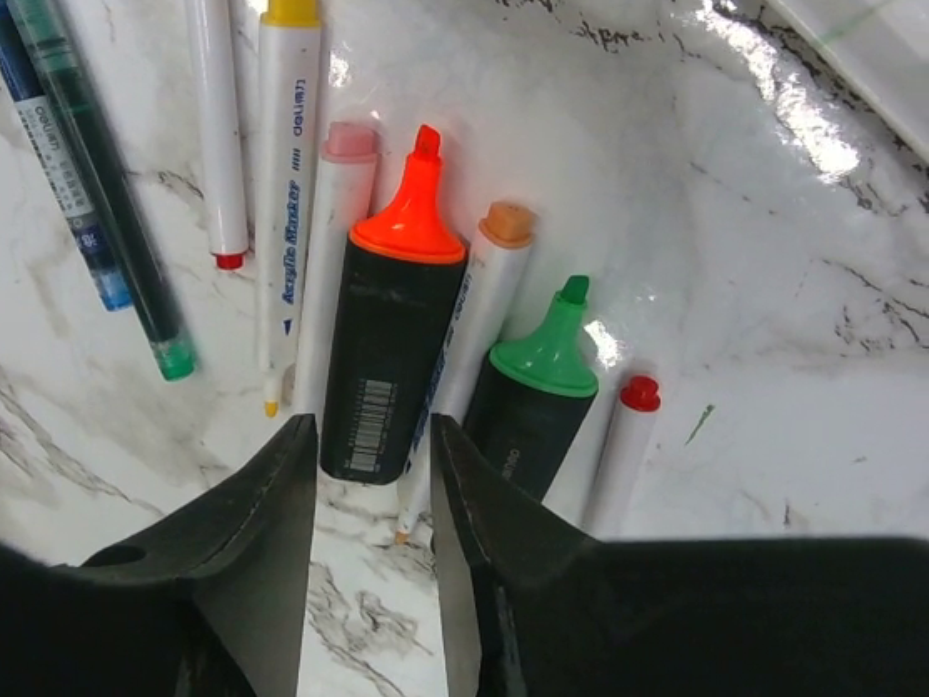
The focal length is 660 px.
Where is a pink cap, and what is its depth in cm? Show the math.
Position in the image: (352, 140)
Edges: (326, 142), (376, 142)
Apparent span = 376 − 326 = 50 px
Actual span ≈ 1.1 cm
Depth = focal length × actual span ÷ apparent span = 660 × 1.1 ÷ 50 = 14.5 cm
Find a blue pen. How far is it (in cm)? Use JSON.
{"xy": [30, 107], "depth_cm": 15.7}
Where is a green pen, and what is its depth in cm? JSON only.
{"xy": [40, 22], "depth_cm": 14.9}
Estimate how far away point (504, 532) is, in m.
0.081
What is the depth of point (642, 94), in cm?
13.3
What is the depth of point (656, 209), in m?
0.143
